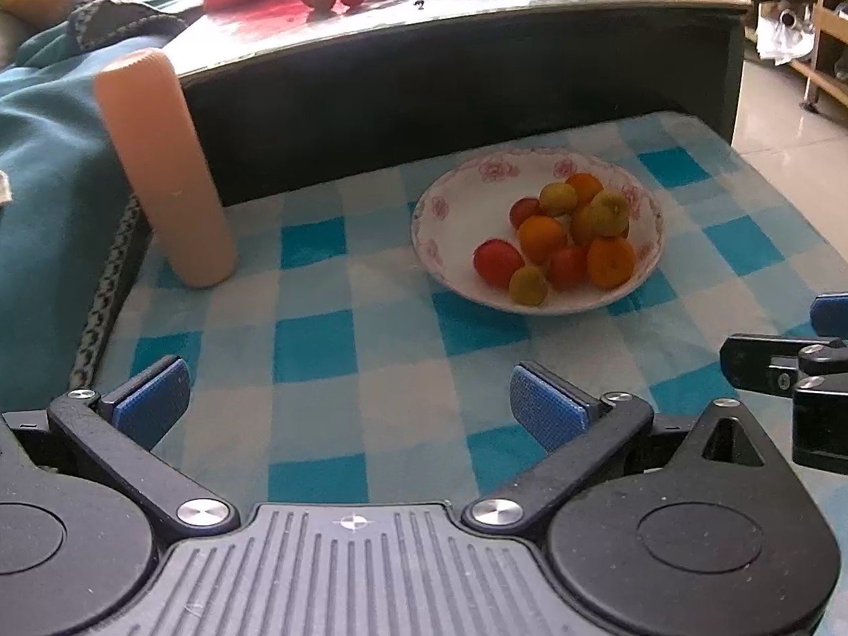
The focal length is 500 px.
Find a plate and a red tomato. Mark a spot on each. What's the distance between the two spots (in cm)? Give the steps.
Plate: pixel (463, 210), depth ~ 38.4 cm
Red tomato: pixel (496, 258), depth ~ 31.3 cm
Offset across the image ~ 3.7 cm
Depth offset = 38.4 - 31.3 = 7.1 cm
Total distance = sqrt(offset across the image**2 + depth offset**2) = sqrt(3.7**2 + 7.1**2) = 8.0 cm
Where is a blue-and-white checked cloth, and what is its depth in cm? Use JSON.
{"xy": [348, 378], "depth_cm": 30.1}
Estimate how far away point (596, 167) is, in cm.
36.4
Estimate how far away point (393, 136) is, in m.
0.445
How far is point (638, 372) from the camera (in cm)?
25.4
